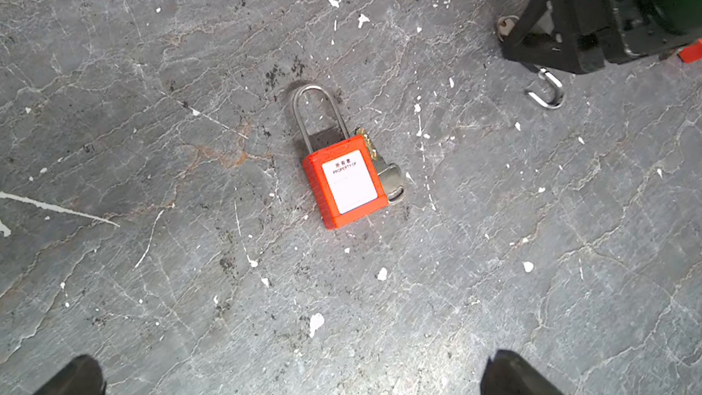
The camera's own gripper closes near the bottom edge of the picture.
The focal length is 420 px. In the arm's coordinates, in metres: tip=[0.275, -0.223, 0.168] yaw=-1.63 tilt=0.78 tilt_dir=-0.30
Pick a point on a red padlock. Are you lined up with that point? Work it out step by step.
Red padlock: pixel (348, 192)
Going straight down, the gripper lands at: (227, 320)
Error right in the image ≈ 0.069 m
Error up in the image ≈ 0.068 m
Image right, in the arm's axes = (cos(yaw), sin(yaw)) = (cos(-1.63), sin(-1.63)) = (-0.059, -0.998)
Image up, in the arm's axes = (-sin(yaw), cos(yaw)) = (0.998, -0.059)
Move = error right × image right + error up × image up = 0.069 × (-0.059, -0.998) + 0.068 × (0.998, -0.059) = (0.064, -0.073) m
New position = tip + move = (0.275, -0.223) + (0.064, -0.073) = (0.339, -0.296) m
Distance to move = √(0.064² + (-0.073)²) = 0.097 m
Lined up (within 0.02 m)? 0.097 ≥ 0.02, so no
